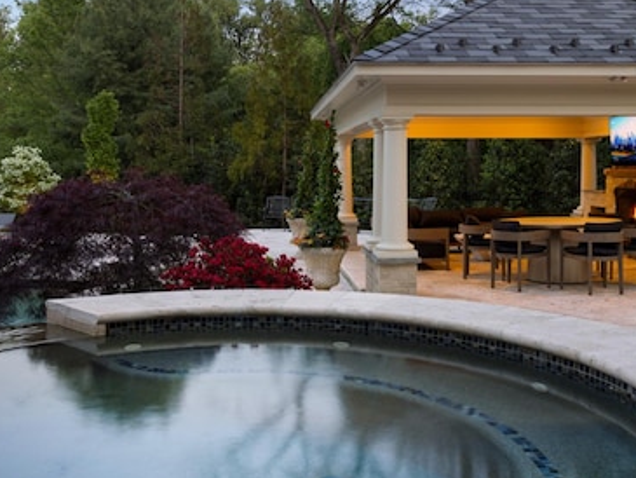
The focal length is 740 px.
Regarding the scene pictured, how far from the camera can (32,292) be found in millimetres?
9874

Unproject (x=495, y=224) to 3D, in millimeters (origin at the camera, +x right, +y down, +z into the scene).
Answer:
(2384, -206, 9954)

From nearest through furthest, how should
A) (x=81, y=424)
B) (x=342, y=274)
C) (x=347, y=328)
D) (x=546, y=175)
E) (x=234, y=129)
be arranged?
(x=81, y=424), (x=347, y=328), (x=342, y=274), (x=546, y=175), (x=234, y=129)

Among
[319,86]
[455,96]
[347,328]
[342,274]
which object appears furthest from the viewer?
[319,86]

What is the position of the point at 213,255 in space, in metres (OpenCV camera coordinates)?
(-1.33, 0.21, 9.36)

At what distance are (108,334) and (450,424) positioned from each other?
3.81 meters

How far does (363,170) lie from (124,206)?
40.5 feet

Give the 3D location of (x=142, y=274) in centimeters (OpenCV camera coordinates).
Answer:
(-239, 48, 994)

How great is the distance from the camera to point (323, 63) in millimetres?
28774

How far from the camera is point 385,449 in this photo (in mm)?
4812

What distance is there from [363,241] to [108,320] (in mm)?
4796

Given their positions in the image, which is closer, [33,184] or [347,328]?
[347,328]

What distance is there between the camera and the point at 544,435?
5000mm

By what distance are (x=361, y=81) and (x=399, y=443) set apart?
5.81 metres

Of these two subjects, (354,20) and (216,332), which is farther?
(354,20)

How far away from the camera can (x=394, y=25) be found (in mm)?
25018

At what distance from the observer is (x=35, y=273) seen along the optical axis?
959 centimetres

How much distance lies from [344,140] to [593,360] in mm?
9943

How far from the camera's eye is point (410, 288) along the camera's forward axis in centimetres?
913

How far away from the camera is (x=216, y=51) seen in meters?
30.4

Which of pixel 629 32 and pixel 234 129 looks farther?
pixel 234 129

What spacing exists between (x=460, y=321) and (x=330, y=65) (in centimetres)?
2227

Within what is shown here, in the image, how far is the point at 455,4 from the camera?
22.5 metres
